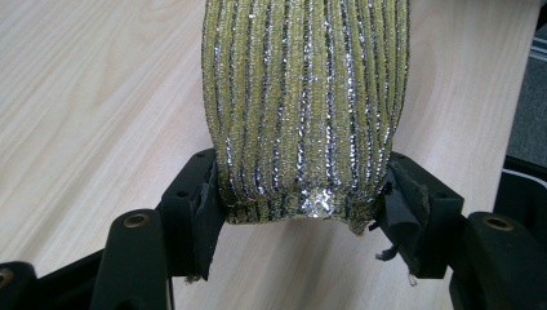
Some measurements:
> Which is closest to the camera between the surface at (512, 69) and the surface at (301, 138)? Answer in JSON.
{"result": "surface at (301, 138)"}
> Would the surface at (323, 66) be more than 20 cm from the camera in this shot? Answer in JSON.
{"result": false}
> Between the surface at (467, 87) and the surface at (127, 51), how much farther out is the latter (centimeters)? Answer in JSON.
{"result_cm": 3.1}
